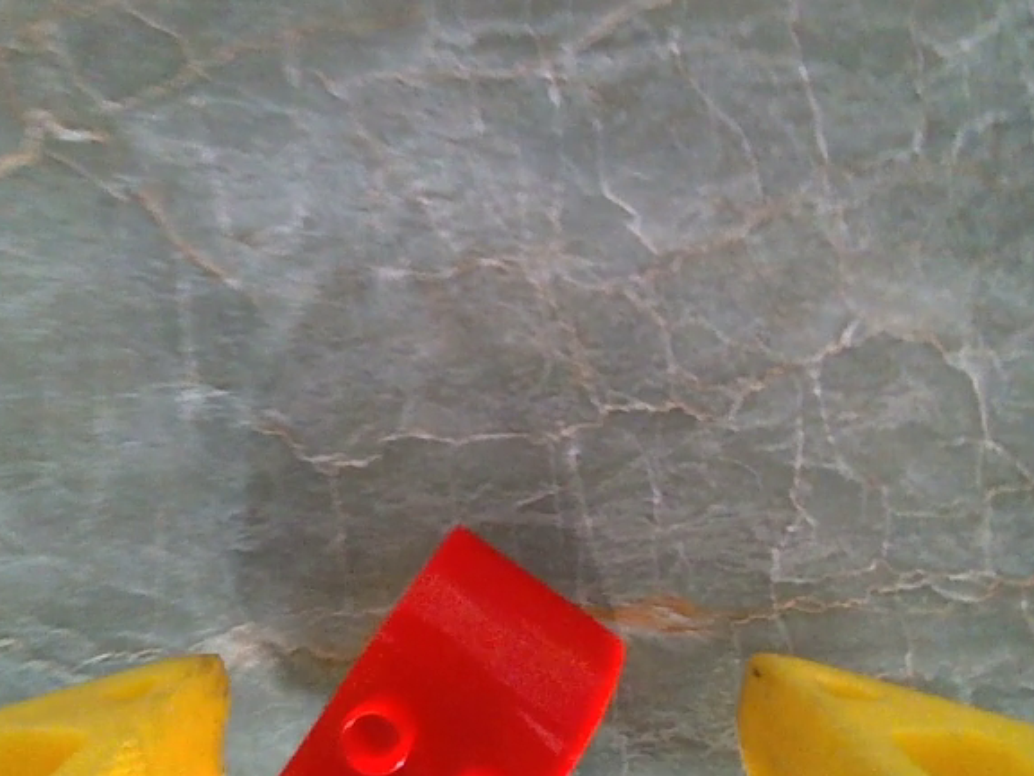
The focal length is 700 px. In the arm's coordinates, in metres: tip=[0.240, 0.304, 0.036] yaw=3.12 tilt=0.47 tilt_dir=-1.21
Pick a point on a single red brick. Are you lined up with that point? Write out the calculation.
Single red brick: at (458, 719)
Where the gripper would land: (485, 689)
Offset right in the image: about -0.003 m
Offset up in the image: about -0.003 m
Image right, in the arm's axes = (cos(yaw), sin(yaw)) = (cos(3.12), sin(3.12)) = (-1.000, 0.022)
Image up, in the arm's axes = (-sin(yaw), cos(yaw)) = (-0.022, -1.000)
Move = offset right * image right + offset up * image up = -0.003 * (-1.000, 0.022) + (-0.003) * (-0.022, -1.000) = (0.003, 0.003) m
Target = tip + move = (0.240, 0.304) + (0.003, 0.003) = (0.243, 0.307) m
Length of the move = sqrt(0.003^2 + 0.003^2) = 0.004 m
Lined up (within 0.02 m)? 0.004 < 0.02, so yes
